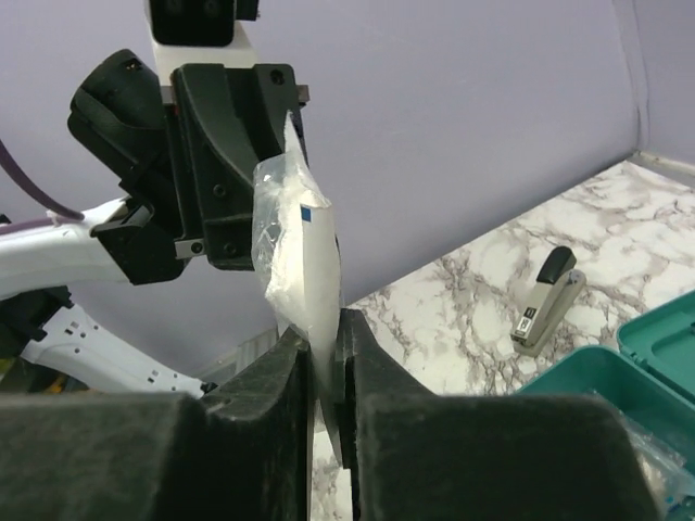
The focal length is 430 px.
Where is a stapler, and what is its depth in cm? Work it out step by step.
Position in the image: (560, 282)
Endpoints: (515, 349), (575, 257)
Span in pixels = √((575 - 515)² + (349 - 257)²) = 110 px
True span ≈ 14.6 cm
Distance = focal length · true span / span in pixels = 430 · 14.6 / 110 = 57.1 cm
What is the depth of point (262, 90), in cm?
21.5
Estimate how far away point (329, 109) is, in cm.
65.1
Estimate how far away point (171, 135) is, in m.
0.223
